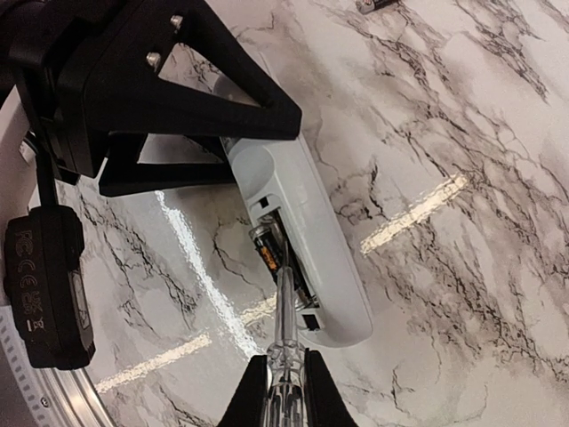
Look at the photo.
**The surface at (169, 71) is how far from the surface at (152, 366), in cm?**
I get 20.2 cm.

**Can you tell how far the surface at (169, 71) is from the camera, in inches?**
I'd say 7.7 in.

